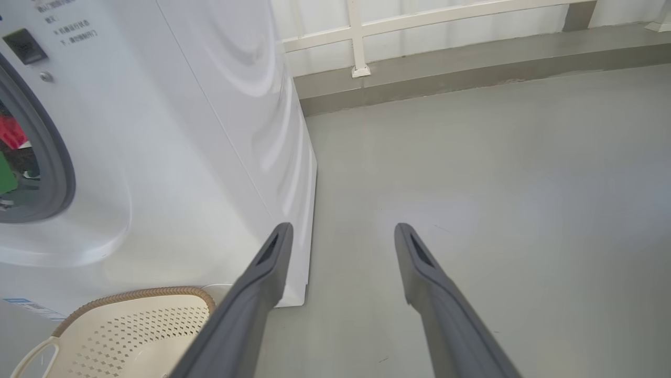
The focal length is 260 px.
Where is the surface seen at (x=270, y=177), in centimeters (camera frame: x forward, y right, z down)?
(38.3, -9.5, -4.8)

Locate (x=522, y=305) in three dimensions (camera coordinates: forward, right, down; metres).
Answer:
(0.423, 0.318, 0.162)

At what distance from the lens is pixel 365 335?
0.441 meters

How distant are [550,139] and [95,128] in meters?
0.932

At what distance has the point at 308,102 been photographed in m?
1.038

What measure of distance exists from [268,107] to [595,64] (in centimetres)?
118.7

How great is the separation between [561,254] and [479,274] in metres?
0.159

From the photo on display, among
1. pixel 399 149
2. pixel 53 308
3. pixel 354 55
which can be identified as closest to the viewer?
pixel 53 308

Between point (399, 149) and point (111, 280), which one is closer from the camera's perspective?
point (111, 280)

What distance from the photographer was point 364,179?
2.391 ft

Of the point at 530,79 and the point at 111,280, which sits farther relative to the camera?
the point at 530,79

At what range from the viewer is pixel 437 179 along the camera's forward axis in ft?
2.188

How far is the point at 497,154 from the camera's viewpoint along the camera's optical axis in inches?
26.98

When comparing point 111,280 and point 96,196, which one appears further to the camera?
point 111,280

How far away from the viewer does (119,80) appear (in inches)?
7.09

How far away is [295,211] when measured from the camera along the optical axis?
1.616 feet

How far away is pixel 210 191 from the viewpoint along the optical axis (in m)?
0.260

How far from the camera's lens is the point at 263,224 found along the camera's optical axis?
1.116ft

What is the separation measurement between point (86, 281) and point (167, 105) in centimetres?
39.6

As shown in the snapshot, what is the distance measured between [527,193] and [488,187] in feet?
0.269

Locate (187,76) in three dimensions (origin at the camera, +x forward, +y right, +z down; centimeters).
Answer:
(21.9, -12.6, -11.5)

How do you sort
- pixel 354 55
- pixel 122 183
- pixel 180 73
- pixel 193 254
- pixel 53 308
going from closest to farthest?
pixel 180 73 < pixel 122 183 < pixel 193 254 < pixel 53 308 < pixel 354 55

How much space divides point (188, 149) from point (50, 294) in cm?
49.5
